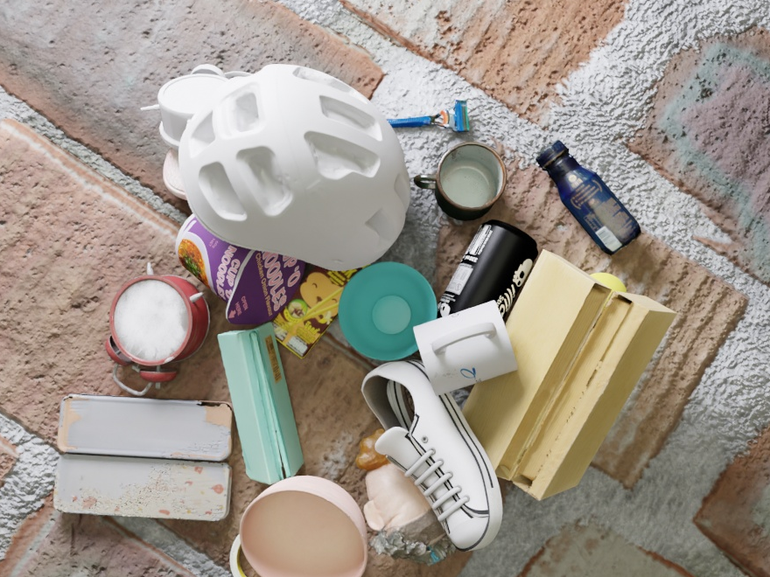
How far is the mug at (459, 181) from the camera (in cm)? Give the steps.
Edge pixels: (439, 207), (498, 155)
Actual size ≈ 9.9 cm
Size in pixels = √((498 − 439)² + (207 − 155)²) = 79 px
Focal length ≈ 800 px
Distance = focal length × actual size ÷ size in pixels = 800 × 9.9 ÷ 79 = 100.3 cm
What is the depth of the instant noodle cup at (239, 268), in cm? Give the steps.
Edge pixels: (175, 239), (297, 291)
Actual size ≈ 16.0 cm
Size in pixels = √((297 − 175)² + (291 − 239)²) = 133 px
Distance = focal length × actual size ÷ size in pixels = 800 × 16.0 ÷ 133 = 96.2 cm
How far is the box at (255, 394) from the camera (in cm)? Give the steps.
Edge pixels: (244, 329), (277, 482)
Actual size ≈ 19.0 cm
Size in pixels = √((277 − 244)² + (482 − 329)²) = 157 px
Distance = focal length × actual size ÷ size in pixels = 800 × 19.0 ÷ 157 = 96.8 cm
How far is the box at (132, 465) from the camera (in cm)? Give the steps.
Edge pixels: (56, 443), (231, 443)
Actual size ≈ 21.7 cm
Size in pixels = 231 − 56 = 175 px
Distance = focal length × actual size ÷ size in pixels = 800 × 21.7 ÷ 175 = 99.2 cm
